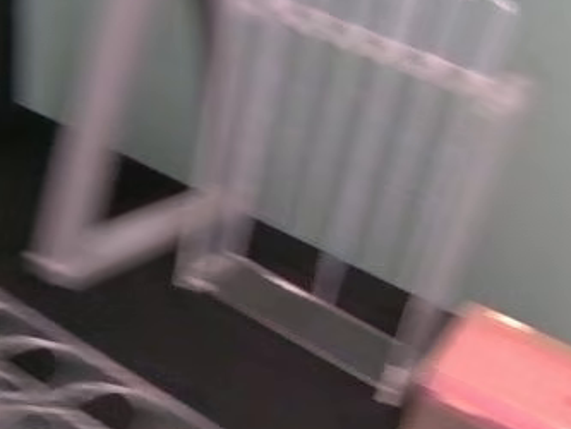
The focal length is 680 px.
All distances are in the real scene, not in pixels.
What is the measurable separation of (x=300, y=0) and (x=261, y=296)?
0.189 m

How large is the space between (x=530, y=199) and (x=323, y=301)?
372 millimetres

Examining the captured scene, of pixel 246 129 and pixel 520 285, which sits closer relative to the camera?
pixel 246 129

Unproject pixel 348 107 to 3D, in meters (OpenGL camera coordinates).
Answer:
(0.078, 0.128, -0.821)

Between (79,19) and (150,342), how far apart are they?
0.715 m

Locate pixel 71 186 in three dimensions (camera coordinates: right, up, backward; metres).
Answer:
(-0.121, 0.015, -0.410)

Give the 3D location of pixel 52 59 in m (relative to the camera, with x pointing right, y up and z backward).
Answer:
(-0.331, 0.222, -1.047)

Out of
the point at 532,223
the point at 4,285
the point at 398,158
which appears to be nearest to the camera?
the point at 4,285

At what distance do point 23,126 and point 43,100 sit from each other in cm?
48.9

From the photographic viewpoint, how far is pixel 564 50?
0.668 m

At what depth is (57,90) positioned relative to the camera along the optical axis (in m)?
1.063

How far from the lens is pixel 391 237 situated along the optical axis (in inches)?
33.16

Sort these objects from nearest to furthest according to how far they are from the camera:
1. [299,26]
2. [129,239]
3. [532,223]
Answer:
[299,26], [129,239], [532,223]

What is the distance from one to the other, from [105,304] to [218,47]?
6.98 inches

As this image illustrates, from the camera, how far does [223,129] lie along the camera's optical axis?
404 mm

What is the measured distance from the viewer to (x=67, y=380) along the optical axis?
1.199 ft

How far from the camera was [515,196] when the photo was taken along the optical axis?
746 millimetres

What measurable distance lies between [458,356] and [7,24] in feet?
2.802

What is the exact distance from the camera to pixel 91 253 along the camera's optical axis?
43.8 cm

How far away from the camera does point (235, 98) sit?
39.7cm

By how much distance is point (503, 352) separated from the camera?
1.177 feet

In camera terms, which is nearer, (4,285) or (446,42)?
(446,42)

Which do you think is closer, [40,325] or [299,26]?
[299,26]
